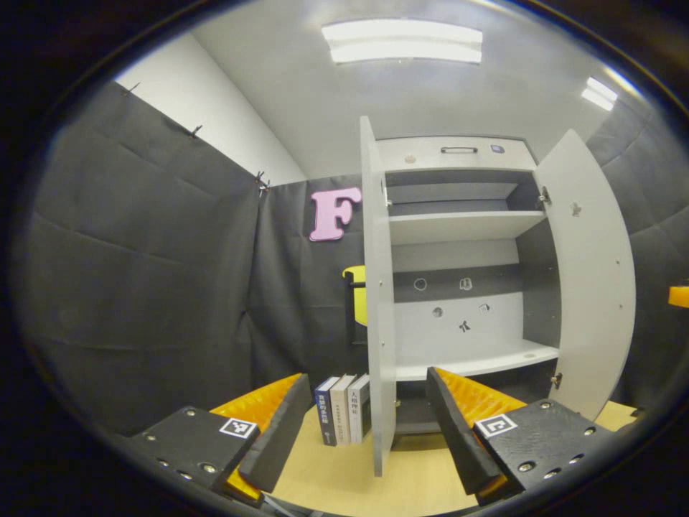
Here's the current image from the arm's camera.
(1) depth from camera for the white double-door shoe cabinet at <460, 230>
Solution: About 200 millimetres.
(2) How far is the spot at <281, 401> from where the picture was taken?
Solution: About 97 millimetres.
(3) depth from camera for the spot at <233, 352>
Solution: About 348 millimetres.
